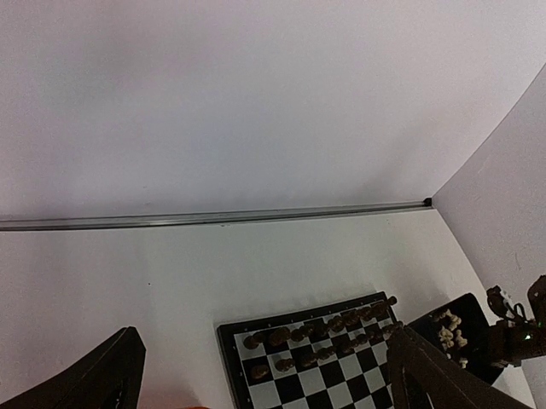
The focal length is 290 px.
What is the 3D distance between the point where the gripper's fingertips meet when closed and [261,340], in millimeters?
242

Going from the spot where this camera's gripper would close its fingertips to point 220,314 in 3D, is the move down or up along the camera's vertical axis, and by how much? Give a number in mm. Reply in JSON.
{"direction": "down", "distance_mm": 90}

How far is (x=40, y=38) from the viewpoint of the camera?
0.174 m

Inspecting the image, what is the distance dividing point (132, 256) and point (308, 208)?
332 millimetres

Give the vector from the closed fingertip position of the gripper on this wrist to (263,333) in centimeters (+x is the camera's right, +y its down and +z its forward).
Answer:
(-0.2, 10.8, 23.2)

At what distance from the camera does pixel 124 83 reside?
0.808 feet

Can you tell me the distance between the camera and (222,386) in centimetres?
27.9

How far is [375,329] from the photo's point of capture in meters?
0.384

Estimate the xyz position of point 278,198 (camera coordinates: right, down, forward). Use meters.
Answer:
(0.023, -0.001, 0.496)

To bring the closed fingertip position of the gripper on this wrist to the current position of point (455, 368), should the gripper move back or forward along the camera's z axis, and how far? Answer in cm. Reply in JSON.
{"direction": "back", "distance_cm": 3.4}

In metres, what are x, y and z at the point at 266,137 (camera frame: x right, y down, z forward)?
(0.002, -0.081, 0.374)

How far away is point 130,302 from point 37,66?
0.276 metres

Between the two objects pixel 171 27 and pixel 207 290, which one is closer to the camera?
pixel 171 27

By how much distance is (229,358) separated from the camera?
0.295 m

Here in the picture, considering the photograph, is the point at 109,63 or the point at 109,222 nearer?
the point at 109,63

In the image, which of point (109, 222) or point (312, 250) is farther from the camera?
point (312, 250)

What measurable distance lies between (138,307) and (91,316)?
0.059m

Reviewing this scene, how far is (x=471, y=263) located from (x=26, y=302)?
942 millimetres

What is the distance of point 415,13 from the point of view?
10.88 inches

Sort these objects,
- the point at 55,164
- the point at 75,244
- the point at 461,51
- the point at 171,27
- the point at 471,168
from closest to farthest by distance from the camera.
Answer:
the point at 171,27 → the point at 55,164 → the point at 75,244 → the point at 461,51 → the point at 471,168

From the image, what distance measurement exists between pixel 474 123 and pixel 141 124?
2.185ft

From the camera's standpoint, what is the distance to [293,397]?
0.282 meters

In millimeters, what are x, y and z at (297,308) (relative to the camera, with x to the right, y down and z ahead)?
(45, 152, 383)

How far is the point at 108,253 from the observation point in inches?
13.14

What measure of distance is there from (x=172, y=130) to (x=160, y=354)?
0.255m

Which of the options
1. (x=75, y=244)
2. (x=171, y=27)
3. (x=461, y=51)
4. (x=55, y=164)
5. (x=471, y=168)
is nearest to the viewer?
(x=171, y=27)

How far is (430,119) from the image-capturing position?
46.5cm
